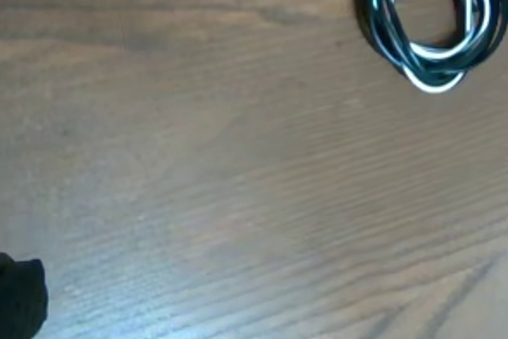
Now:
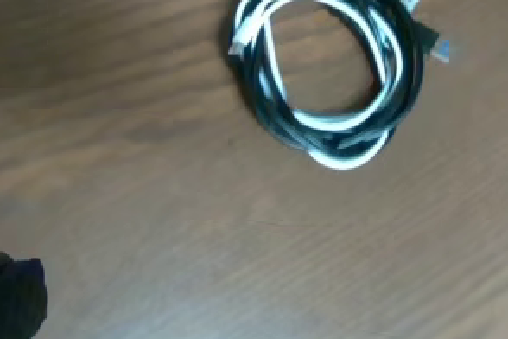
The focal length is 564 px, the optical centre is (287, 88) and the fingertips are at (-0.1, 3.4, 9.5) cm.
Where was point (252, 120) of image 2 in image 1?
[359, 30]
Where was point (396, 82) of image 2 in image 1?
[480, 33]
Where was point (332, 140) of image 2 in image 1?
[423, 65]
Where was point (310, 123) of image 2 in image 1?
[410, 45]
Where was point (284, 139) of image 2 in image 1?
[387, 52]
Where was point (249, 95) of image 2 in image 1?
[366, 8]
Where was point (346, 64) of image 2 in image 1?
[438, 7]
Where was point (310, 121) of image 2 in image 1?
[409, 44]
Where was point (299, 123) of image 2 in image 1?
[404, 42]
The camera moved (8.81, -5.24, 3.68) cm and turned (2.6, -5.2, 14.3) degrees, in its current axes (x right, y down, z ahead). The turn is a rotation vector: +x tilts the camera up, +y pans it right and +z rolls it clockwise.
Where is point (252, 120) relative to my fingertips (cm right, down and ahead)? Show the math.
In image 1: (359, 30)
Lens distortion: small
With the camera's turn undone = (359, 30) rotated by (-2.6, 5.2, -14.3) degrees = (397, 32)
Parallax in x = 397 - 252 = 145 px
Pixels from centre = 397 - 287 = 110 px
Depth = (focal length × move right - pixels from centre × move ahead) / parallax = (564 × 8.81 - 110 × 3.68) / 145 = (4968.84 - 404.8) / 145 = 4564.04 / 145 = 31.5 cm
Right of the camera = (x - centre x) × depth / focal length = (252 - 287) × 31.5 / 564 = -2.0 cm
Down from the camera = (y - centre y) × depth / focal length = (120 - 88) × 31.5 / 564 = 1.8 cm
From the fingertips = (right, down, depth) - fingertips = (-2.0, 1.8, 31.5) - (-0.1, 3.4, 9.5) = (-1.9, -1.6, 22.0) cm
Between the fingers? no
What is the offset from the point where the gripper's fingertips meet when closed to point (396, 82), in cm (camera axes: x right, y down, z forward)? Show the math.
In image 1: (480, 33)
Lens distortion: small
With the camera's turn undone = (480, 33) rotated by (-2.6, 5.2, -14.3) degrees = (520, 3)
Parallax in x = 520 - 396 = 124 px
Pixels from centre = 520 - 287 = 233 px
Depth = (focal length × move right - pixels from centre × move ahead) / parallax = (564 × 8.81 - 233 × 3.68) / 124 = (4968.84 - 857.44) / 124 = 4111.4 / 124 = 33.2 cm
Right of the camera = (x - centre x) × depth / focal length = (396 - 287) × 33.2 / 564 = 6.4 cm
Down from the camera = (y - centre y) × depth / focal length = (82 - 88) × 33.2 / 564 = -0.4 cm
From the fingertips = (right, down, depth) - fingertips = (6.4, -0.4, 33.2) - (-0.1, 3.4, 9.5) = (6.5, -3.8, 23.7) cm
Between the fingers? no
